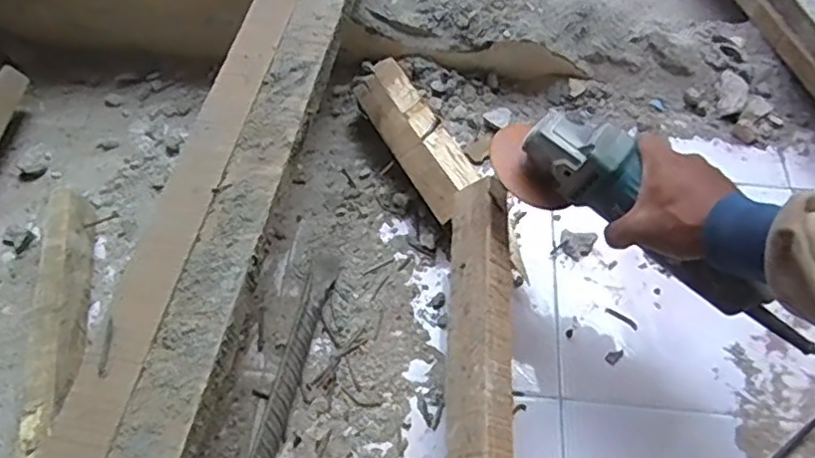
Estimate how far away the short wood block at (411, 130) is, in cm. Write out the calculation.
Edges: (372, 67), (457, 193)
True size ≈ 17.9 cm
Size in pixels = sqrt((457 - 372)^2 + (193 - 67)^2) = 152 px
Focal length ≈ 660 px
Depth = focal length * true size / size in pixels = 660 * 17.9 / 152 = 77.7 cm
